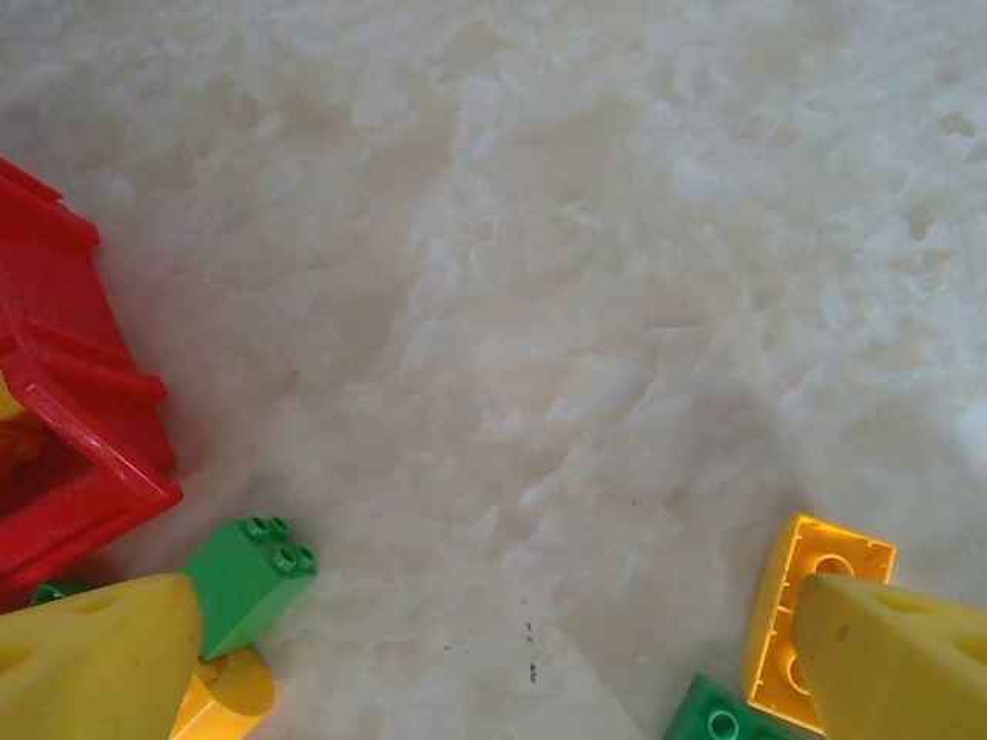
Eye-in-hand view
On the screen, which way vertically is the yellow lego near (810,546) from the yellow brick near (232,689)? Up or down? up
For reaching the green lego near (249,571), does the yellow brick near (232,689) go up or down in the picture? up
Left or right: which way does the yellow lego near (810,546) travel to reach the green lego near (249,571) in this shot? left
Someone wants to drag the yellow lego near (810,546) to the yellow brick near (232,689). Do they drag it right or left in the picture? left
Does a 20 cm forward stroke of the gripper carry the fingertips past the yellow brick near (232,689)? yep
